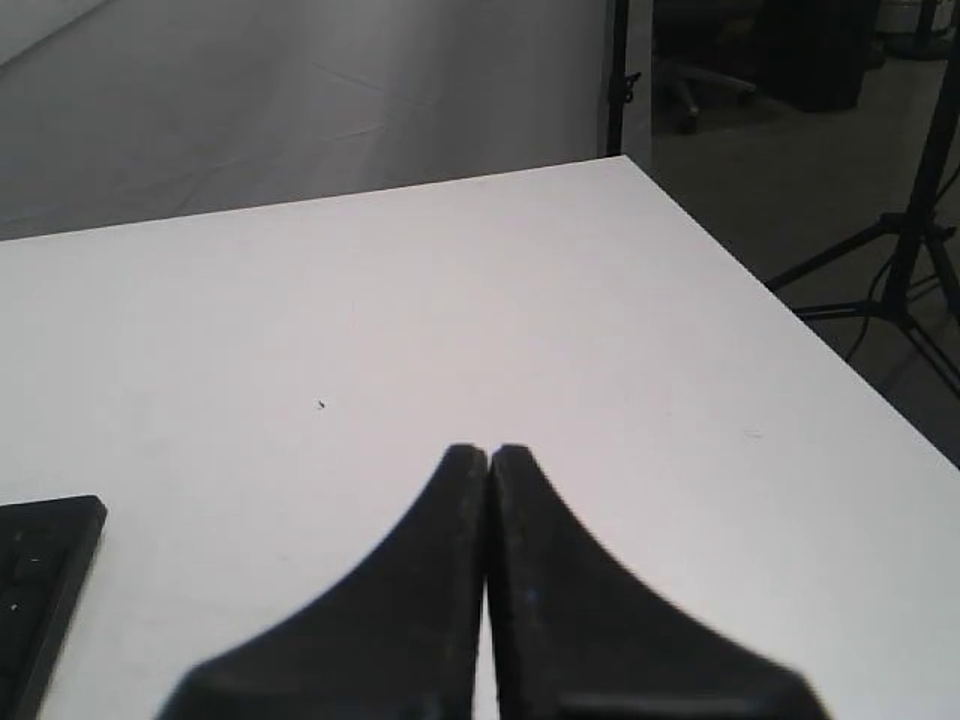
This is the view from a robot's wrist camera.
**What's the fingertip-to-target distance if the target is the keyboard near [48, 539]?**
Around 29.9 cm

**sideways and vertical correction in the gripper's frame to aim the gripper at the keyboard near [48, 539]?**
19.4 cm to the left, 13.3 cm down

